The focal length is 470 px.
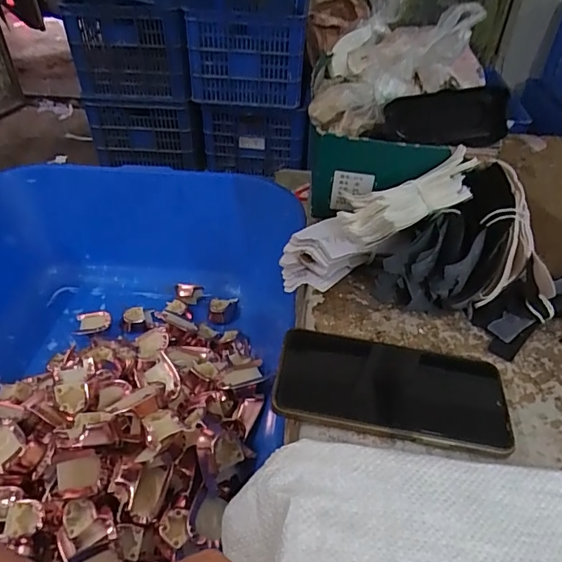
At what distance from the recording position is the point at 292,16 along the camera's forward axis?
1978mm

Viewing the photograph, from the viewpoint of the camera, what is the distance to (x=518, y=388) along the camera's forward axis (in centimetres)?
36.0

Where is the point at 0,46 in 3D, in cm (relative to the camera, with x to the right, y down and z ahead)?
(-121.9, -101.9, 204.9)

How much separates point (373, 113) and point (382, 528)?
0.369 meters

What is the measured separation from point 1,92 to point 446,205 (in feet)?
7.731

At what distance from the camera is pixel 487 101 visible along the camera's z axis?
0.463 metres

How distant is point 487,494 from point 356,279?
211mm

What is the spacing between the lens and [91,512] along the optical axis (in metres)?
0.415

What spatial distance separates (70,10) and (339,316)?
1855 millimetres

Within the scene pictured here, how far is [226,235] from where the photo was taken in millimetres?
847

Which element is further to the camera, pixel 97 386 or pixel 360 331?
pixel 97 386

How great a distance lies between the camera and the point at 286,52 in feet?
5.932

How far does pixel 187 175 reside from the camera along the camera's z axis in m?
0.733

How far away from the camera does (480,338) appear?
0.398m

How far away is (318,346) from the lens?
0.362 meters

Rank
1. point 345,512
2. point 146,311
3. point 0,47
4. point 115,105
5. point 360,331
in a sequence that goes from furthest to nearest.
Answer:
1. point 0,47
2. point 115,105
3. point 146,311
4. point 360,331
5. point 345,512

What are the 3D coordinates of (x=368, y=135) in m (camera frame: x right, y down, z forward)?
(0.087, -0.146, 0.472)

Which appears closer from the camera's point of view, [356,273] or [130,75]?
[356,273]

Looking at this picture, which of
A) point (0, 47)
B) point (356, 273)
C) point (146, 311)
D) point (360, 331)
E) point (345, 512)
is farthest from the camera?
point (0, 47)

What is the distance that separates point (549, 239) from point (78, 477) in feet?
1.720

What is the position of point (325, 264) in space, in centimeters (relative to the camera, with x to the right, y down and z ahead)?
(4.0, -1.4, 42.2)

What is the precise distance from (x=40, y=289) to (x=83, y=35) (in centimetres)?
131.6

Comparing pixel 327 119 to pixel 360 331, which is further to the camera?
pixel 327 119
